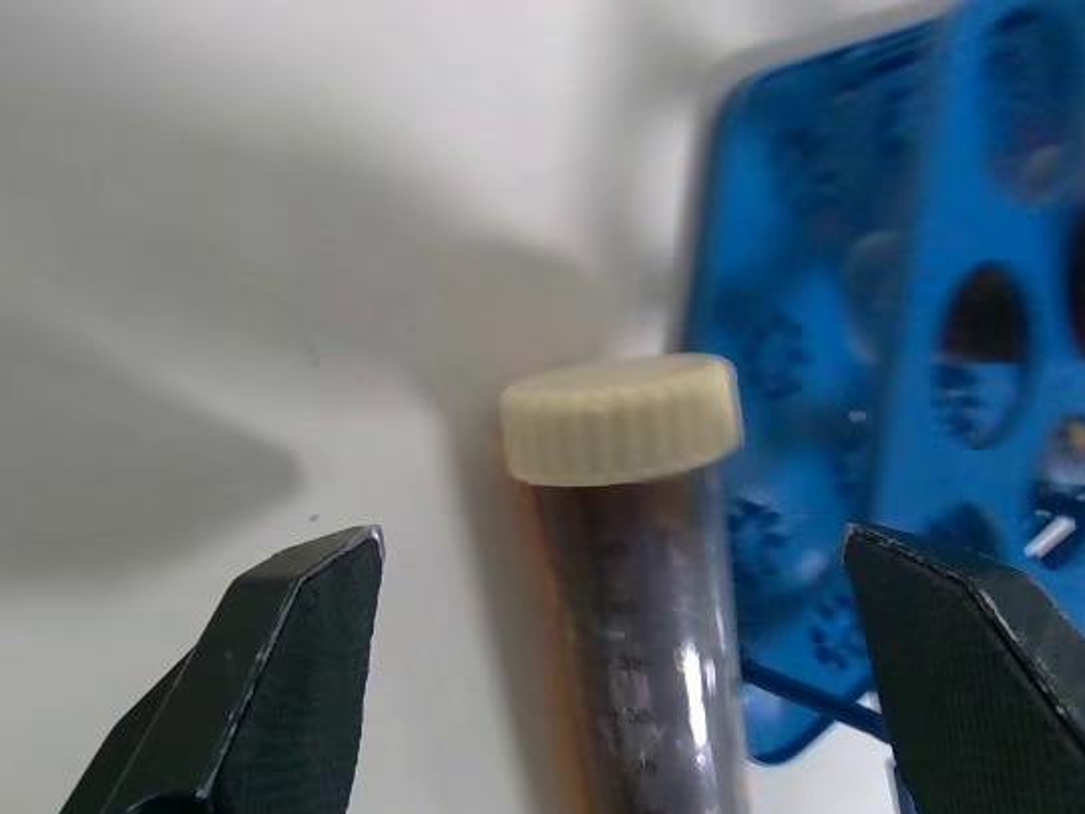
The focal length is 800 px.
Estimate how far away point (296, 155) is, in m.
0.11
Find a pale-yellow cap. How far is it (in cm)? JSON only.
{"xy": [621, 421], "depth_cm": 11.4}
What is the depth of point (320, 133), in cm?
10.7
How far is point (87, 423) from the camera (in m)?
0.10
